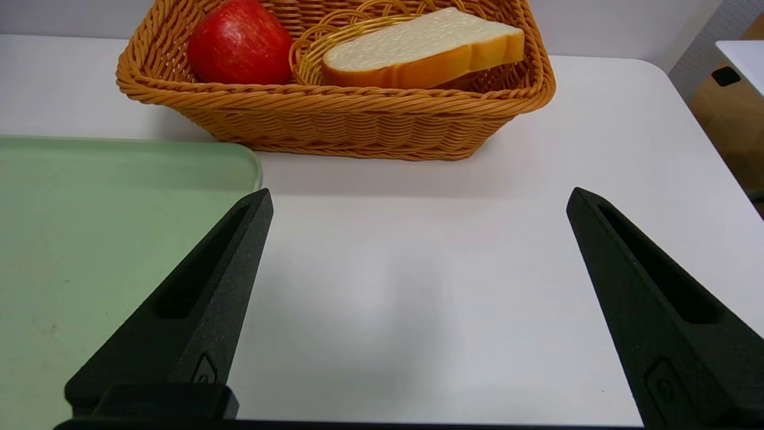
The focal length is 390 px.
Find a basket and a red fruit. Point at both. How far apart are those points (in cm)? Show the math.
Basket: pixel (319, 120), depth ~ 27.9 cm
Red fruit: pixel (240, 42), depth ~ 28.2 cm
Gap across the image ~ 8.3 cm
Depth gap = 28.2 - 27.9 = 0.3 cm
Total distance = sqrt(gap across the image**2 + depth gap**2) = sqrt(8.3**2 + 0.3**2) = 8.3 cm
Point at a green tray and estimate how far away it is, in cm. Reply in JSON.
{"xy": [112, 203], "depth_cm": 29.6}
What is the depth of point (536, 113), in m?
0.389
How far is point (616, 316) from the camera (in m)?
0.096
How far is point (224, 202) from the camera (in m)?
0.302
